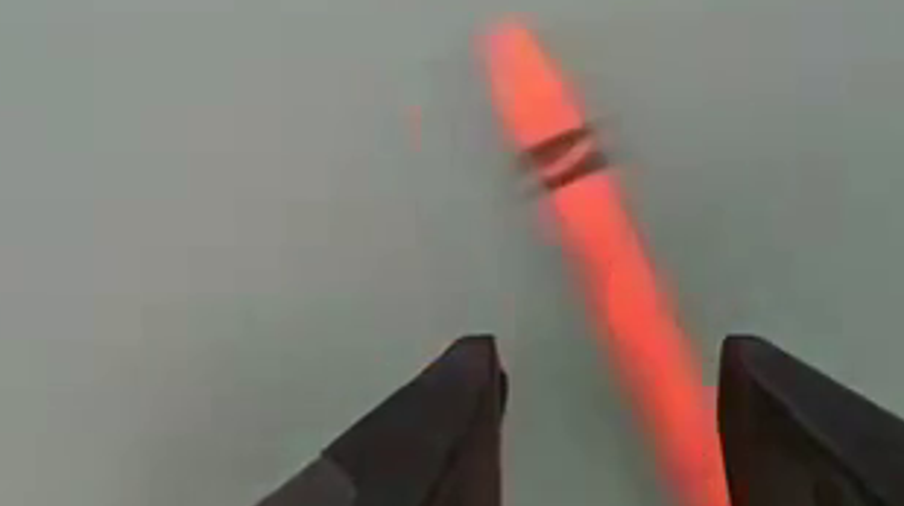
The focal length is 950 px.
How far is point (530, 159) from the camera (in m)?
0.148
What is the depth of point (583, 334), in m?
0.147
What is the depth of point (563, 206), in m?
0.147
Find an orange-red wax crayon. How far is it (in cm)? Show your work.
Pixel: (618, 314)
Opposite edges: (610, 356), (679, 324)
Size in pixels = √((679 − 610)² + (356 − 324)²) = 76 px
True size ≈ 1.2 cm
Distance from the camera = focal length × true size / size in pixels = 950 × 1.2 / 76 = 15.0 cm
